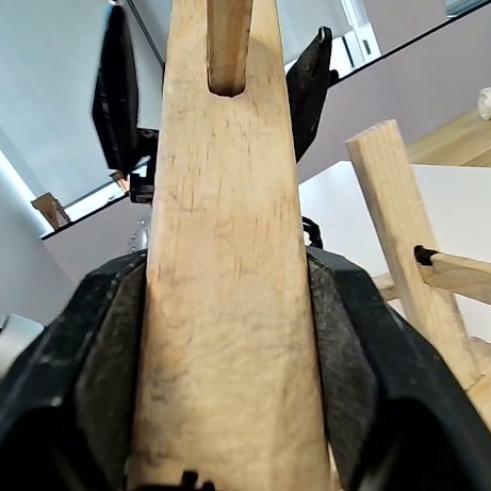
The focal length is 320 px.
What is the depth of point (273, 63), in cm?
10.8
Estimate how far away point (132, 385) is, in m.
0.070
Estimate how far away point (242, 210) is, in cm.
8.8
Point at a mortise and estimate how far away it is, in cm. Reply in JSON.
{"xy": [229, 44], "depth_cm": 9.0}
